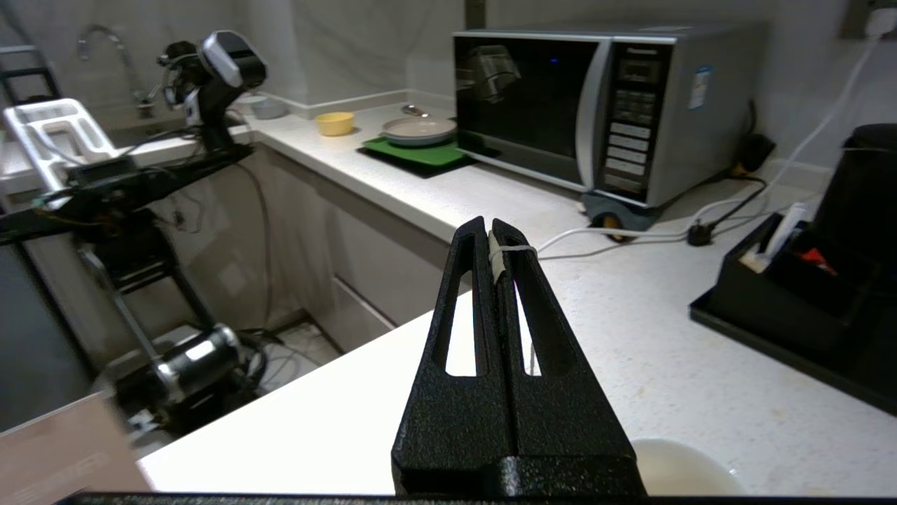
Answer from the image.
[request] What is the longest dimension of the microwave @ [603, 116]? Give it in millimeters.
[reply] 560 millimeters.
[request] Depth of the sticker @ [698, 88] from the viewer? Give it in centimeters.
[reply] 69.3 centimeters.
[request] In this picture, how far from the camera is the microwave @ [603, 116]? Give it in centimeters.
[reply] 73.0 centimeters.
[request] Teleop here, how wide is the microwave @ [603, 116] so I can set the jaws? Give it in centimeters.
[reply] 27.0 centimeters.
